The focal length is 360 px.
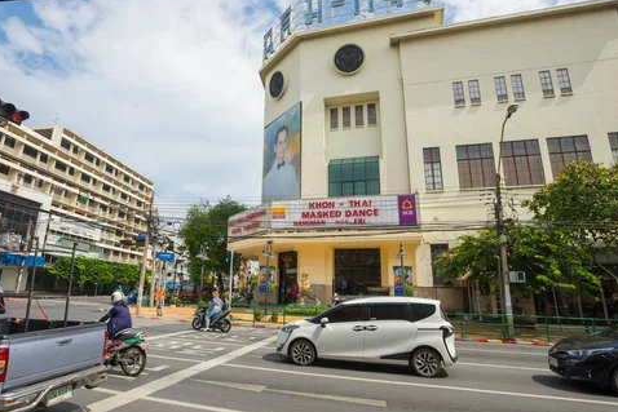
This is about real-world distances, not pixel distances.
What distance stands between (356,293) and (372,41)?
2117cm

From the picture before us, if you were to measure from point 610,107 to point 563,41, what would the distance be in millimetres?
5885

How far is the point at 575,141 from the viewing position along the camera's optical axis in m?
26.0

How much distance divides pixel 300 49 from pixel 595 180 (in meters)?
24.0

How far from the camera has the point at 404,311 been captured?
29.2 feet

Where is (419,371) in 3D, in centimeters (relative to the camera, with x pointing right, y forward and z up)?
(251, 849, -382)

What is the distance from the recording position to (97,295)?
54.3 meters

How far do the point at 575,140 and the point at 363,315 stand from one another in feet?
81.8

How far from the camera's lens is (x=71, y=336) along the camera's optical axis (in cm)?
458

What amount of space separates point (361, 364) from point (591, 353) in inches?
190

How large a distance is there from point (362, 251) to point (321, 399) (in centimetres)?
2110

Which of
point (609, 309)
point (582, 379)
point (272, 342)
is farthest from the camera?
point (609, 309)

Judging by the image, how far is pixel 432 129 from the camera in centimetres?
2789

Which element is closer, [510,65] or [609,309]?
[609,309]

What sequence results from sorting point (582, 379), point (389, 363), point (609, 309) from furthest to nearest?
point (609, 309) → point (389, 363) → point (582, 379)

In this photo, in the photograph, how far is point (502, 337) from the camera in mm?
16045

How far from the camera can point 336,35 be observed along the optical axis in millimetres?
31896

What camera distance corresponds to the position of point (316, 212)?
25348mm

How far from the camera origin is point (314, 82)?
31257 mm

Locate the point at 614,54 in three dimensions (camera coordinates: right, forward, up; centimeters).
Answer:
(2099, 2655, 1049)

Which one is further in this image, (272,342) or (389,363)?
(272,342)

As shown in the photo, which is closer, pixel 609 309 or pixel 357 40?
pixel 609 309

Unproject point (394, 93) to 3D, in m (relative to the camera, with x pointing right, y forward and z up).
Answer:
(6.88, 29.66, 9.19)
